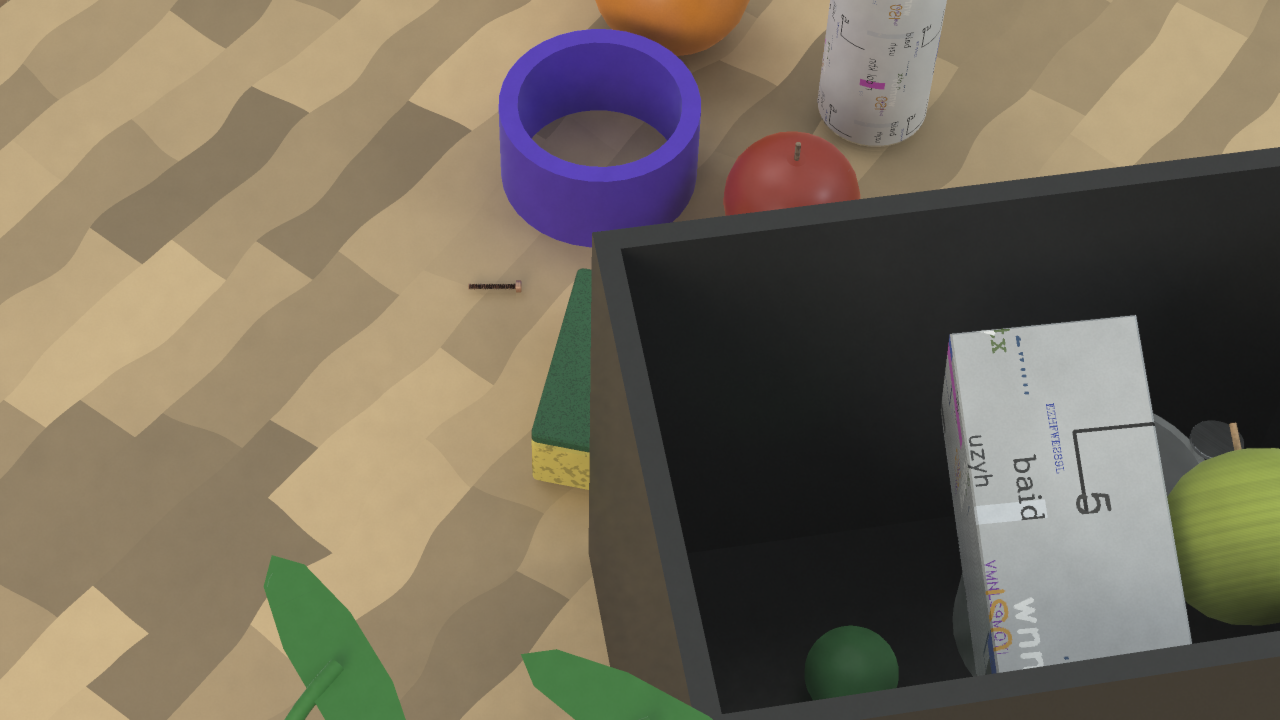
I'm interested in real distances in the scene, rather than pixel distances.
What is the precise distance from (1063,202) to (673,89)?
11.85 inches

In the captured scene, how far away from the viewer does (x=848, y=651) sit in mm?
946

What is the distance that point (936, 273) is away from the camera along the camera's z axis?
878 mm

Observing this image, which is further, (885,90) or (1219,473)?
(885,90)

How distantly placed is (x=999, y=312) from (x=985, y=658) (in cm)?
14.4

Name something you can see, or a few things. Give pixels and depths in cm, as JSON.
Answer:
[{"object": "box", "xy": [1059, 495], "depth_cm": 81.8}, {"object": "bolt", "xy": [498, 286], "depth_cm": 109.2}]

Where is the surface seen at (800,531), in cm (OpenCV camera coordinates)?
(6.8, 7.3, 101.5)

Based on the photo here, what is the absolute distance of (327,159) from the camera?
1138 mm

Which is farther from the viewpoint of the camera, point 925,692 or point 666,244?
point 666,244

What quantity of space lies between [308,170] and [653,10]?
0.593ft

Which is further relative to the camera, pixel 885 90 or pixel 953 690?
pixel 885 90

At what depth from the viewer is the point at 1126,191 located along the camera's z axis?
0.858 meters

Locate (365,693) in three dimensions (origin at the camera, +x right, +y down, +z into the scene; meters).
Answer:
(-0.063, 0.077, 0.549)

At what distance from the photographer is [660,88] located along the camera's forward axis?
1128mm

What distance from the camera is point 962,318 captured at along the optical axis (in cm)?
90.5

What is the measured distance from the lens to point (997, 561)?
811mm

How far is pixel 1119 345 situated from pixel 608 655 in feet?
0.876

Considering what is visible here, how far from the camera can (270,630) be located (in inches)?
39.01
